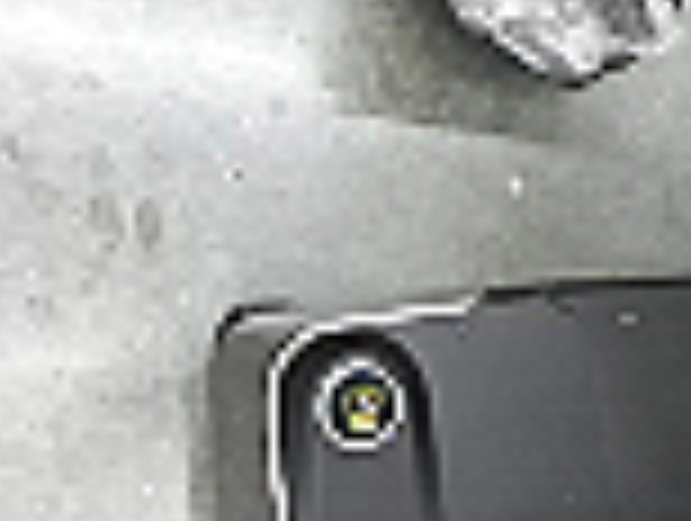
Point [659, 103] lies at roughly ninety-seven centimetres from the camera.
The distance from the camera to point [354, 58] is eighty-six centimetres.
Of point [524, 202] and point [641, 507], the shallower in depth is point [641, 507].
Relative to the camera, point [533, 4] sits at a depth of seventy-five centimetres.
Point [192, 444] has a depth from the camera of seventy-nine centimetres.
The z-distance from the camera to point [542, 58] is eighty-two centimetres.
